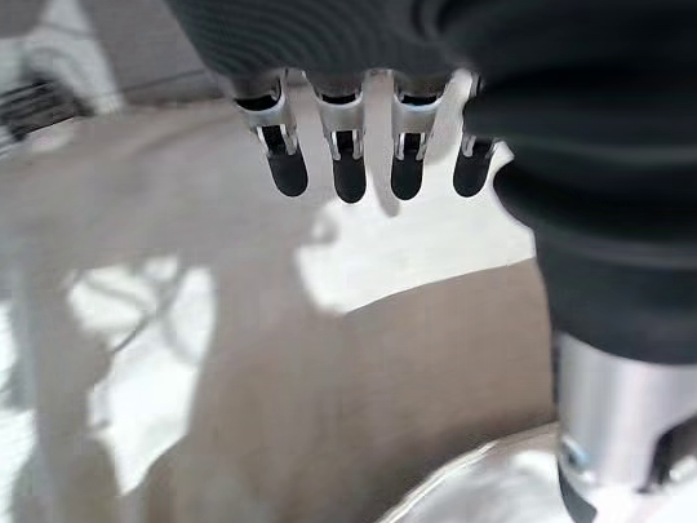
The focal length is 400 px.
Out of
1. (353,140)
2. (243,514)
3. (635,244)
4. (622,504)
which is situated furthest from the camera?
(243,514)

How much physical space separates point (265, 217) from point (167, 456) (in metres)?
0.22

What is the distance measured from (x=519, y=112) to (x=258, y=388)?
30.0 centimetres

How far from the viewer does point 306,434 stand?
1.002 ft

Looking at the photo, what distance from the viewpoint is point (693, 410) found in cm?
9.7

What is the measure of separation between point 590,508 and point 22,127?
0.72 metres

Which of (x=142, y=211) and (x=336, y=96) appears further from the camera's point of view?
(x=142, y=211)

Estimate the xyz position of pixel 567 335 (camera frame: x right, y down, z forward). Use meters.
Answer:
(0.048, 0.016, 0.088)

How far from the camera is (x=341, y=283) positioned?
358 millimetres

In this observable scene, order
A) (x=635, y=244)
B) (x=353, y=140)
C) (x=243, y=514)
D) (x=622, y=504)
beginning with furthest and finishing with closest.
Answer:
1. (x=243, y=514)
2. (x=353, y=140)
3. (x=622, y=504)
4. (x=635, y=244)

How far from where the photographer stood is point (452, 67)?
90 mm

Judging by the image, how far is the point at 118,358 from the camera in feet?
1.08

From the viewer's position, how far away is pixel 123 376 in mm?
326

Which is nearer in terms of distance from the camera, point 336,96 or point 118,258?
point 336,96

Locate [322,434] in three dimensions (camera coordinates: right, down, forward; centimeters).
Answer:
(-2.1, 13.4, 30.5)

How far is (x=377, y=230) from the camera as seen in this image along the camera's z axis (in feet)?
1.24

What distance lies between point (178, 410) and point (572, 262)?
32.1cm

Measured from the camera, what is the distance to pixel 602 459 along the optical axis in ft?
0.37

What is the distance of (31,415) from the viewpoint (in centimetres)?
31.5

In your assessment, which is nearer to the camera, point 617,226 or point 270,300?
point 617,226

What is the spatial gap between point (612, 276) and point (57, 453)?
39.0 cm

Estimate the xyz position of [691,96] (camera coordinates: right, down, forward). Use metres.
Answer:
(0.043, -0.021, 0.052)

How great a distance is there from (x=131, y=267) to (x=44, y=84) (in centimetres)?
38.4
